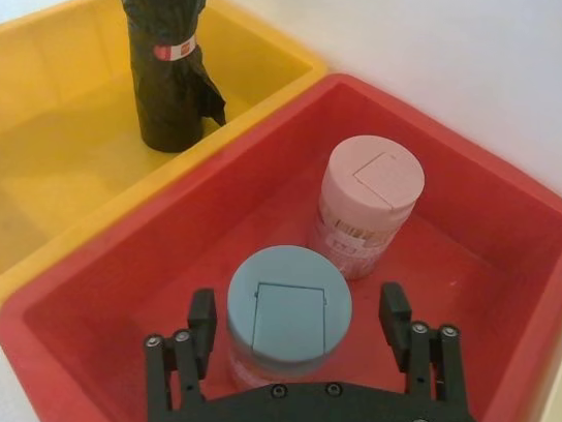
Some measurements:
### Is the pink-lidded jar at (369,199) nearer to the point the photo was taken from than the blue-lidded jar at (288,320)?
No.

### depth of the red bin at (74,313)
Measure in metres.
0.18 metres.

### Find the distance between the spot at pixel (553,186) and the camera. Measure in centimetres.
24 centimetres.

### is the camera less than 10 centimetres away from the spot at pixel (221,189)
No.

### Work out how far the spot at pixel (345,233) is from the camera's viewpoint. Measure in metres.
0.21 metres.

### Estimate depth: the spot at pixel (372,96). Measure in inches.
10 inches.

